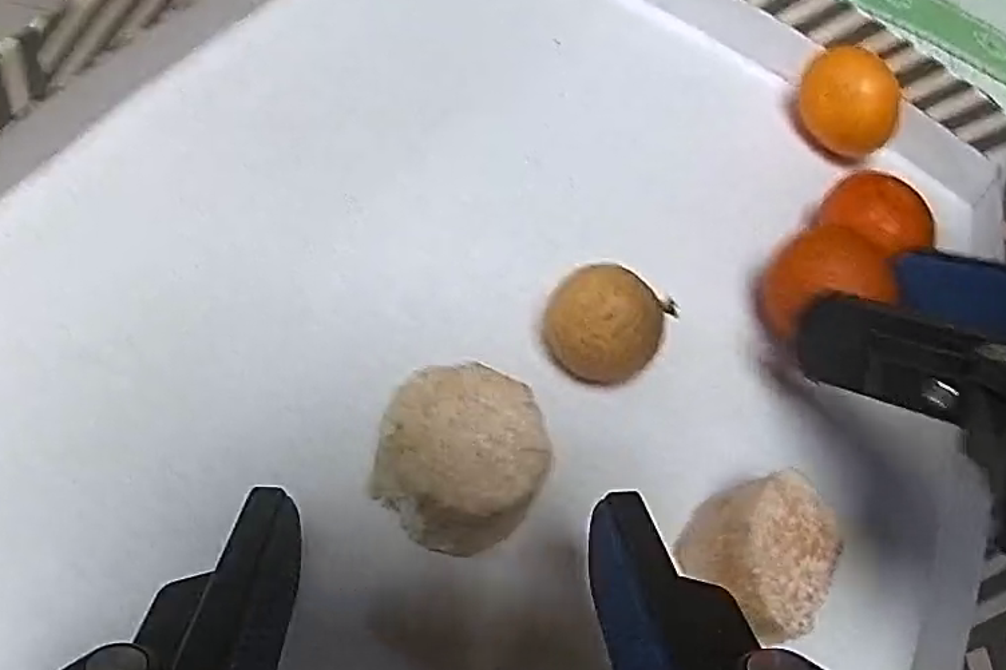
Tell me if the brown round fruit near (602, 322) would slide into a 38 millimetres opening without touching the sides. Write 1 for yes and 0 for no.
1
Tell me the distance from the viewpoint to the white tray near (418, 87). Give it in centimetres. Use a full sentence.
Seen from the camera, the white tray near (418, 87) lies at a depth of 21.2 centimetres.
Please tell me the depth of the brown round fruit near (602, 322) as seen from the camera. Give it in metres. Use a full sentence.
In this image, the depth of the brown round fruit near (602, 322) is roughly 0.153 metres.
